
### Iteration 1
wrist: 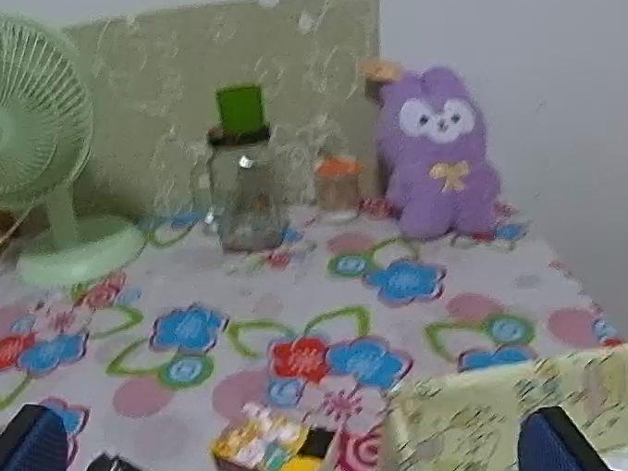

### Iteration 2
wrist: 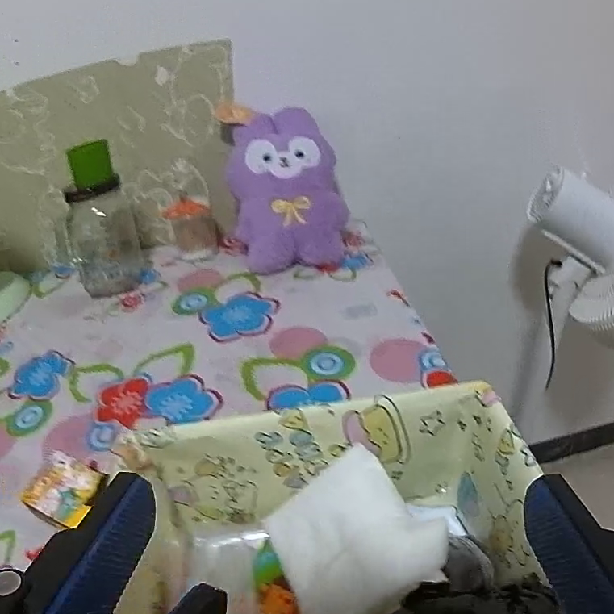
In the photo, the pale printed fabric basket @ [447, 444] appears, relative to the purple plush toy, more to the right.
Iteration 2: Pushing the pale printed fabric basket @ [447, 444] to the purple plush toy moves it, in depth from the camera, farther
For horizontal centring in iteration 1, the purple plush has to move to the left.
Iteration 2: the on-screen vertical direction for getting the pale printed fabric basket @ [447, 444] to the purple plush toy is up
